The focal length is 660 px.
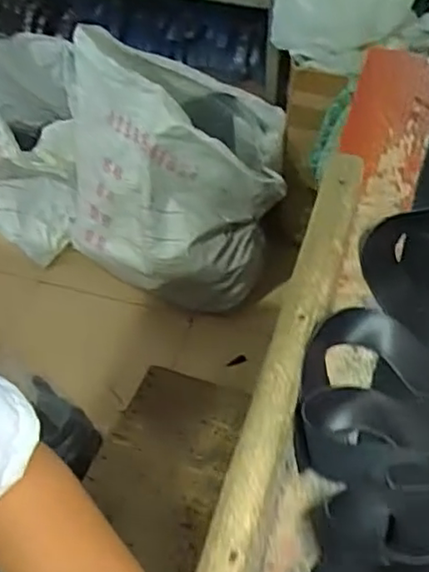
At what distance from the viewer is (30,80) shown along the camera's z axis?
1.705m

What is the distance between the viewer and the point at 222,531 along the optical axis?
1.532 ft

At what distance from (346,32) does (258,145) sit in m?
0.357

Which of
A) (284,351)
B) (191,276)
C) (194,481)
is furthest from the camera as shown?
(191,276)

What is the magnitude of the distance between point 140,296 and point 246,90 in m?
0.621

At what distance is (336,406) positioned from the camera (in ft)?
1.850

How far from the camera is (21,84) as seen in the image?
68.23 inches

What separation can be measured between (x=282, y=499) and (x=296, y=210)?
60.88 inches

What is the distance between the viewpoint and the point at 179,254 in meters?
1.733

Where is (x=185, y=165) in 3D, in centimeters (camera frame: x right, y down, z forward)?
(-6.8, -28.6, 161.4)

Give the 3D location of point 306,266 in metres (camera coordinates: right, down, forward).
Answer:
(0.087, -0.018, 0.622)

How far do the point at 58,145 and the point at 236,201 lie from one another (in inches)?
19.15

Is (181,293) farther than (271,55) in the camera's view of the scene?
Yes

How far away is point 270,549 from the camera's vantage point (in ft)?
1.633

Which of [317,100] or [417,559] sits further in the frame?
[317,100]

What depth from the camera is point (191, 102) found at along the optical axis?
5.591 feet

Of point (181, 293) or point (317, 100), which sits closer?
point (317, 100)

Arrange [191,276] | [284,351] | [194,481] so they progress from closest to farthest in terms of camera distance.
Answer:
[284,351], [194,481], [191,276]

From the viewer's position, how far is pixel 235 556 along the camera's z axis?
459mm

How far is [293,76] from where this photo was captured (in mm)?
1605

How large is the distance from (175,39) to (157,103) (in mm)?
257

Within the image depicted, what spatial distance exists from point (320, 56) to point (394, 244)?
38.08 inches

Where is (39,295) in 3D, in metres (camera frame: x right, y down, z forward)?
(-0.489, 0.030, 1.892)
